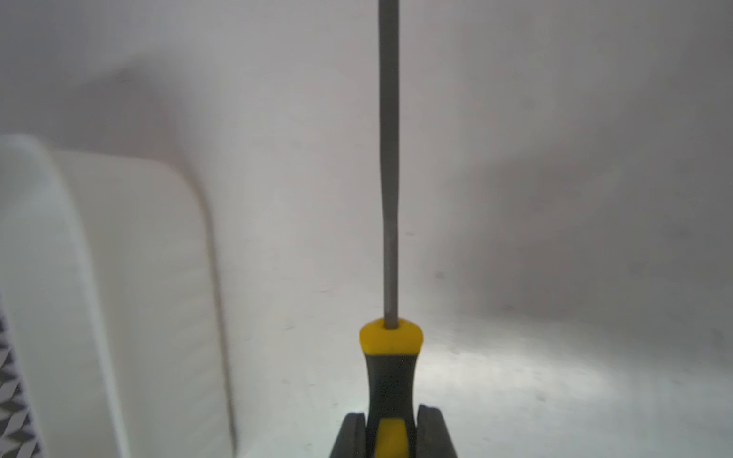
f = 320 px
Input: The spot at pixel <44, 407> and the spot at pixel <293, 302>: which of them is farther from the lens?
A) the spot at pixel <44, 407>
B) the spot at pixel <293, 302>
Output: A
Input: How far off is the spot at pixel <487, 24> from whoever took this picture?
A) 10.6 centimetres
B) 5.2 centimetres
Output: A
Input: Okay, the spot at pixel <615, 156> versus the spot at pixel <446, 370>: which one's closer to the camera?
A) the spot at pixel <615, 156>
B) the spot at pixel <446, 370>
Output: A
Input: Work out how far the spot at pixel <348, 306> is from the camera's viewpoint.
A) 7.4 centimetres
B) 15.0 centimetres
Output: B
